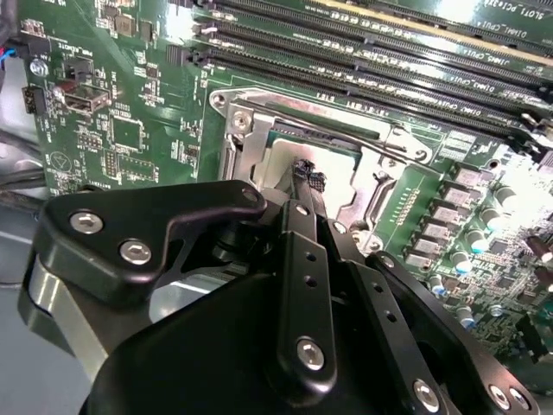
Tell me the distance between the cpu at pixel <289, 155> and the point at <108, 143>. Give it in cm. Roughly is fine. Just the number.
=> 10
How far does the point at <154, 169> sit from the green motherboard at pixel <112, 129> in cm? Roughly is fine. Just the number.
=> 3
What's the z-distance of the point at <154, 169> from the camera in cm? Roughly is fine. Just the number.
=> 18
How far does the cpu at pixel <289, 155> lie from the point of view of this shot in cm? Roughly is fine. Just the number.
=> 16
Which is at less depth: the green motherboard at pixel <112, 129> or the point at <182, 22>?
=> point at <182, 22>
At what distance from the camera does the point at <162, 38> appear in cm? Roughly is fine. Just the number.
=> 14
